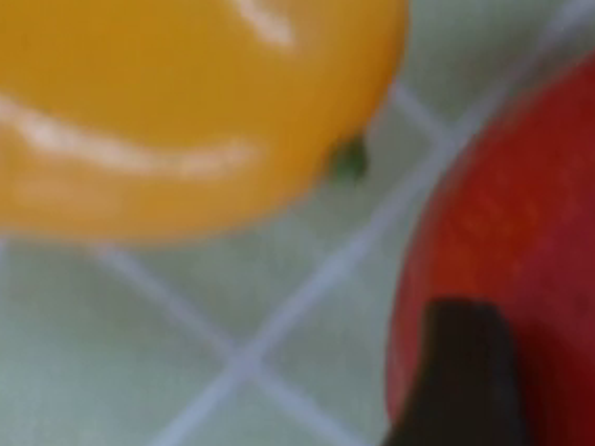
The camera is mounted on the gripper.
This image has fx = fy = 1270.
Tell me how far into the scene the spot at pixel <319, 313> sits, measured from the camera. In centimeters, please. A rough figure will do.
19 cm.
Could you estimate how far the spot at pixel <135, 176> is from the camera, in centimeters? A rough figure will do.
14 cm.
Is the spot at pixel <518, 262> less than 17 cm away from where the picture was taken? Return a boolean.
True
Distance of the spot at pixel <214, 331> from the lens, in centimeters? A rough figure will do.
19 cm.
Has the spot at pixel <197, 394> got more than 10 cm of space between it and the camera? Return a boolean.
True
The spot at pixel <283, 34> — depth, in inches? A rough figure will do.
5 in.
